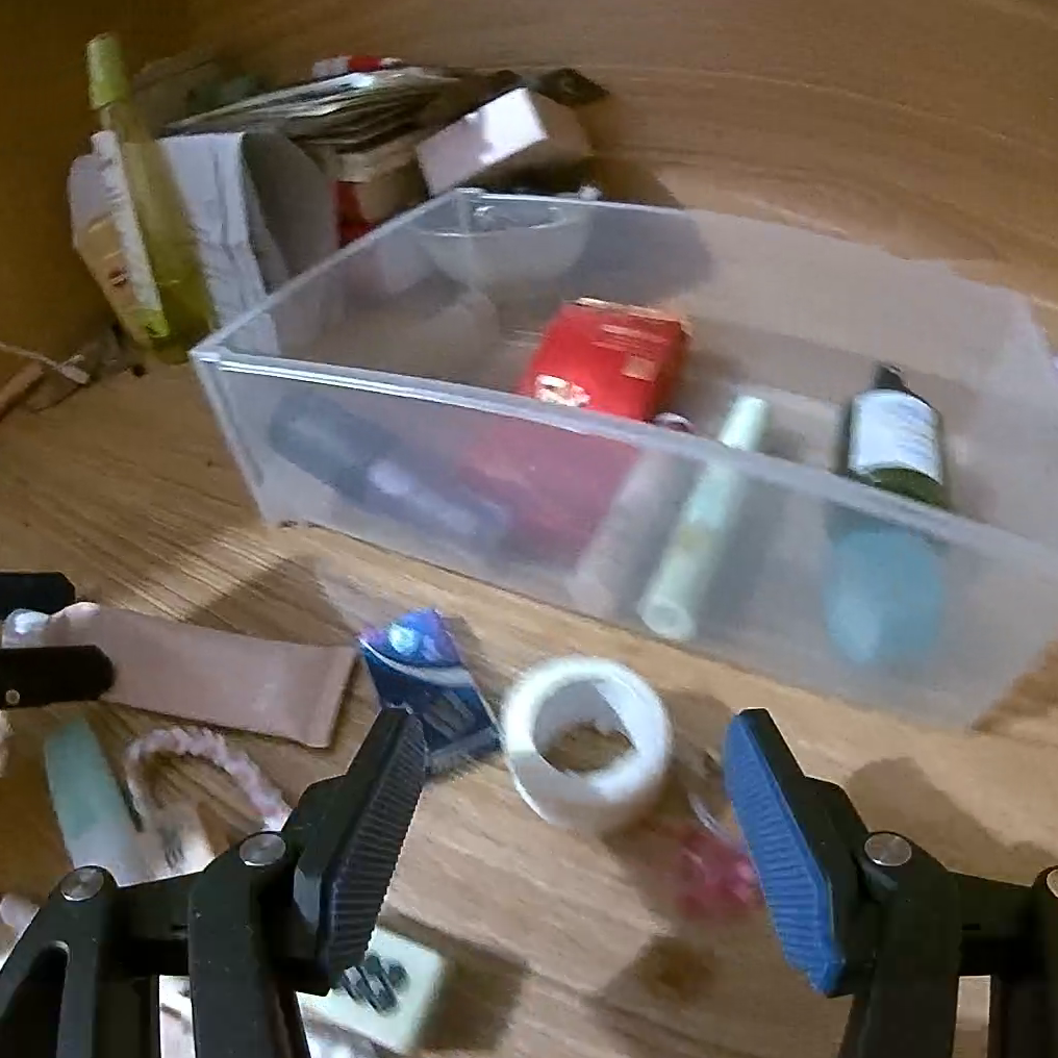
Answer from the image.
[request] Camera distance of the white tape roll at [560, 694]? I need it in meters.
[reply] 0.154 meters.
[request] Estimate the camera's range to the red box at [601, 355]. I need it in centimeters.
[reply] 24.6 centimeters.
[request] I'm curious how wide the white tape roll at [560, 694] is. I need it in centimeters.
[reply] 3.8 centimeters.
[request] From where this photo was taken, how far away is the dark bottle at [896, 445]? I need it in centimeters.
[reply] 17.7 centimeters.
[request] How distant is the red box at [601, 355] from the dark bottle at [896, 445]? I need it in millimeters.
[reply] 120 millimeters.
